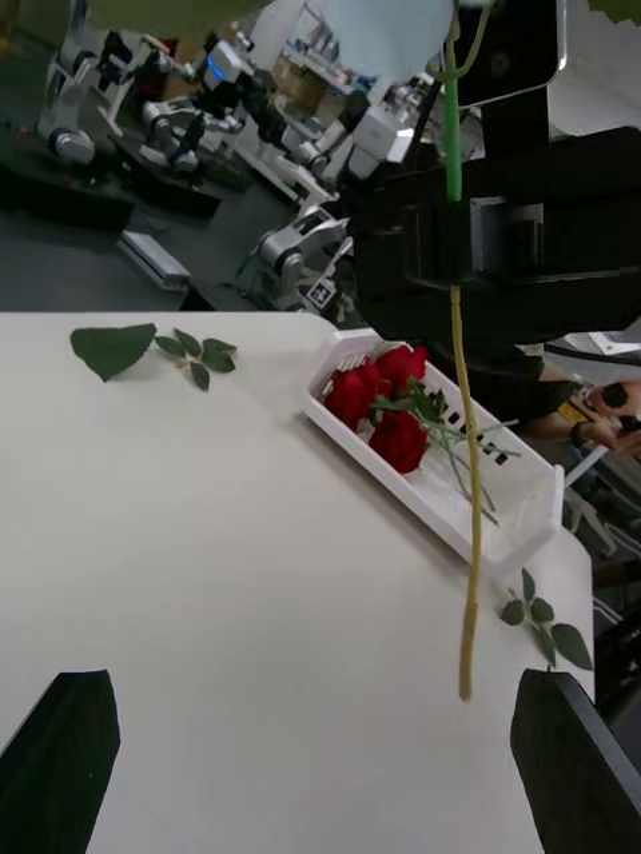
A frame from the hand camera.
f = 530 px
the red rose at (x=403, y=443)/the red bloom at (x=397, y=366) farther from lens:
the red bloom
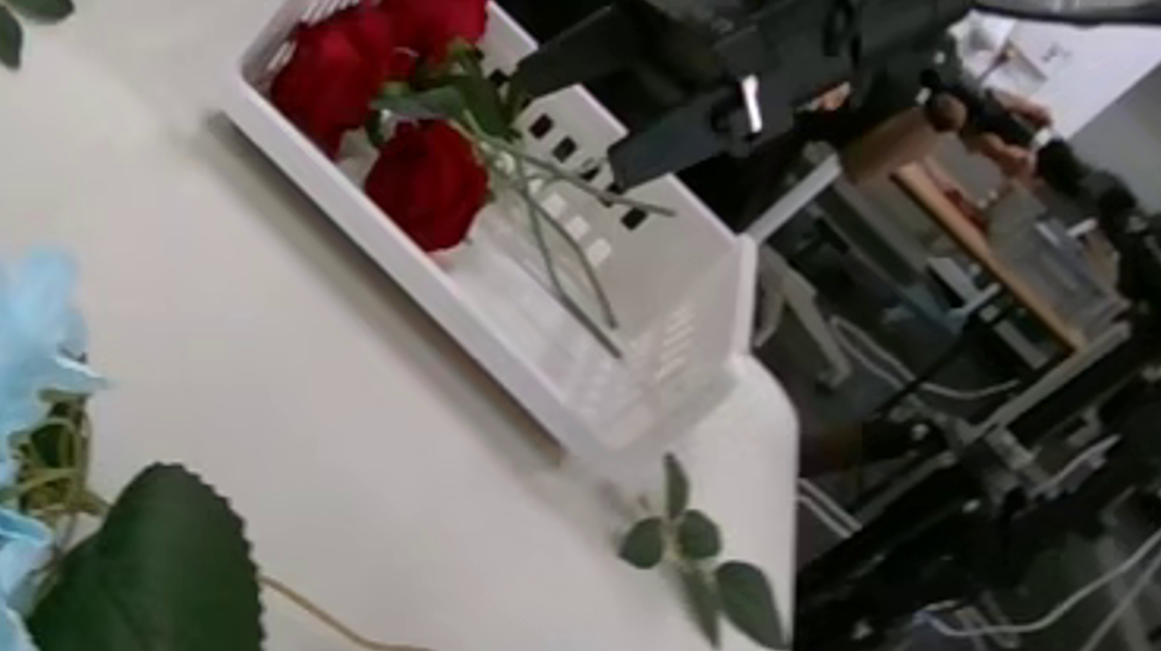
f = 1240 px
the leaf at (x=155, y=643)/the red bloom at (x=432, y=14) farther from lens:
the red bloom
